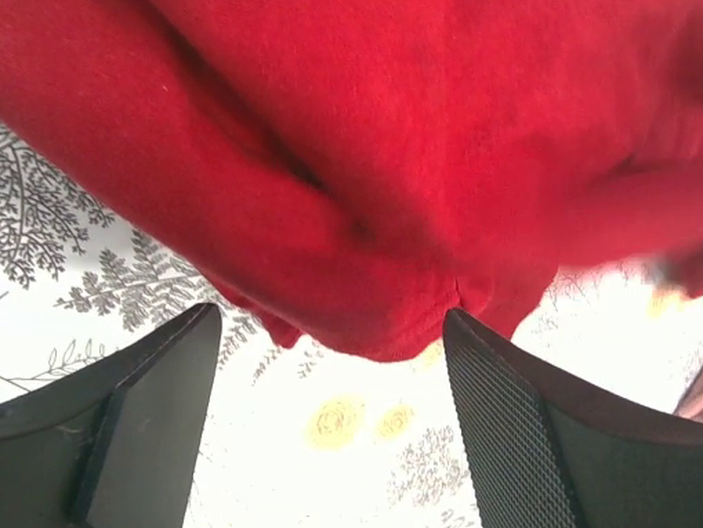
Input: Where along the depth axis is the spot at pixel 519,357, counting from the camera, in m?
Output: Somewhere near 0.105 meters.
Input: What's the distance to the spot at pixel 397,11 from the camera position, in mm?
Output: Approximately 124 millimeters.
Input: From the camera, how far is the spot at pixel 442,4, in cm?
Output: 14.2 centimeters.
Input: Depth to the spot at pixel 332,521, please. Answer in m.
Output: Somewhere near 0.285 meters.
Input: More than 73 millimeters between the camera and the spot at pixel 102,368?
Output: yep
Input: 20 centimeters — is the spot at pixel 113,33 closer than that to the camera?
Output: yep
